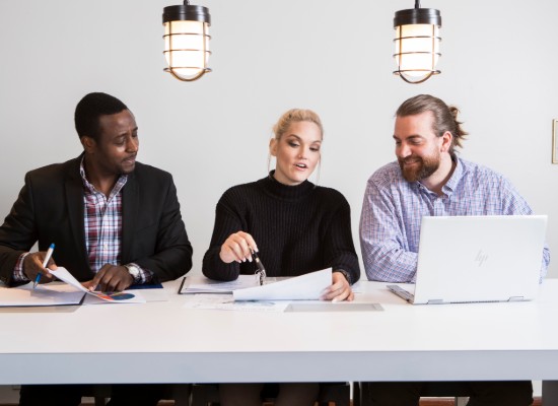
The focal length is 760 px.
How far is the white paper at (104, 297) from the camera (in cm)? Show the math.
Opposite edges: (47, 268), (137, 302)
True span ≈ 28.4 cm
Apparent span = √((137 - 47)² + (302 - 268)²) = 96 px
Depth = focal length × true span / apparent span = 760 × 28.4 / 96 = 224.8 cm
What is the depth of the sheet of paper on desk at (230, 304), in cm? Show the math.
Opposite edges: (187, 301), (287, 304)
True span ≈ 28.9 cm
Apparent span = √((287 - 187)² + (304 - 301)²) = 100 px
Depth = focal length × true span / apparent span = 760 × 28.9 / 100 = 219.6 cm
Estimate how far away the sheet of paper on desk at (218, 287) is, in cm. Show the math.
Opposite edges: (180, 284), (258, 284)
True span ≈ 25.5 cm
Apparent span = 258 - 180 = 78 px
Depth = focal length × true span / apparent span = 760 × 25.5 / 78 = 248.5 cm
